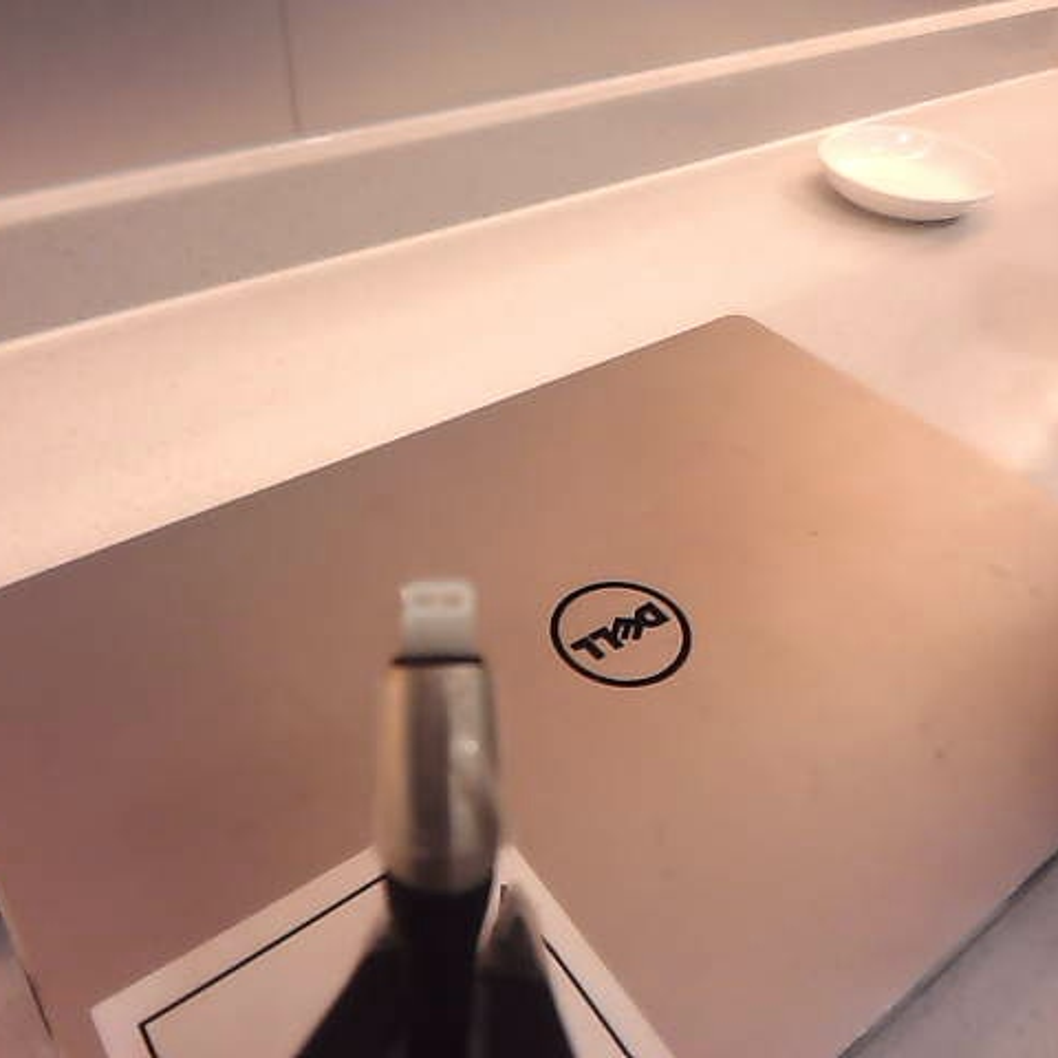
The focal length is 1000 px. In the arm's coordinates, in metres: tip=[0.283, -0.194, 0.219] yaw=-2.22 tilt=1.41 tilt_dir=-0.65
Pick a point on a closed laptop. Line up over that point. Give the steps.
Closed laptop: at (713, 752)
Spot straight below the gripper: below the picture
Error right in the picture ≈ 0.051 m
Error up in the picture ≈ 0.115 m
Picture right, in the arm's axes = (cos(yaw), sin(yaw)) = (cos(-2.22), sin(-2.22)) = (-0.605, -0.797)
Picture up, in the arm's axes = (-sin(yaw), cos(yaw)) = (0.797, -0.605)
Move = error right × picture right + error up × picture up = 0.051 × (-0.605, -0.797) + 0.115 × (0.797, -0.605) = (0.061, -0.110) m
Target = tip + move = (0.283, -0.194) + (0.061, -0.110) = (0.344, -0.304) m
Distance to move = √(0.061² + (-0.110)²) = 0.126 m
Lined up before the move (within 0.02 m)? 0.126 ≥ 0.02, so no
